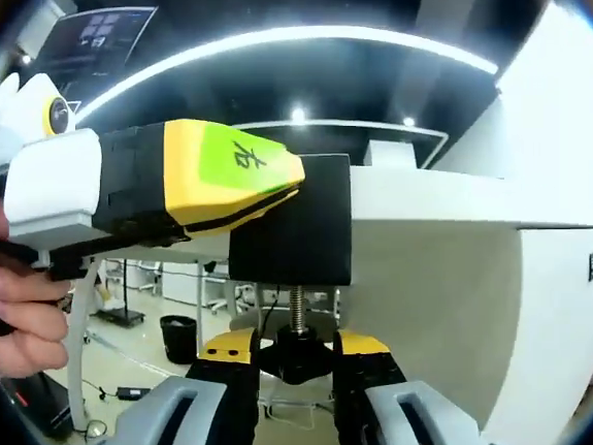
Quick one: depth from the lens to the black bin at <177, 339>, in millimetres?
Roughly 1038 millimetres from the viewpoint.
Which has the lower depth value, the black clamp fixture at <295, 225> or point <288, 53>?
the black clamp fixture at <295, 225>
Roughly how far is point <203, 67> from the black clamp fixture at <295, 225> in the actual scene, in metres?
~3.078 metres
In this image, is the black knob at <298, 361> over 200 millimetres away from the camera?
Nope.
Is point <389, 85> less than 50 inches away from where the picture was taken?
Nope.
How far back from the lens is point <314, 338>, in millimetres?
About 96 millimetres from the camera.
